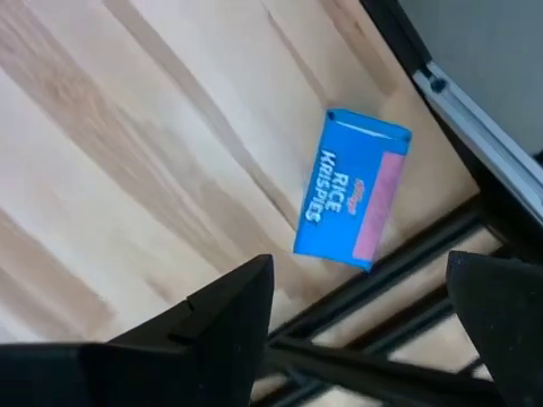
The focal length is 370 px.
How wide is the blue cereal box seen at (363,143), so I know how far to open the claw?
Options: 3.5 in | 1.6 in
1.6 in
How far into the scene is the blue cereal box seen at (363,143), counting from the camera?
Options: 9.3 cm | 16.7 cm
16.7 cm
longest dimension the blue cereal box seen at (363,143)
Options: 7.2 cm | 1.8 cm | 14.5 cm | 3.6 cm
7.2 cm
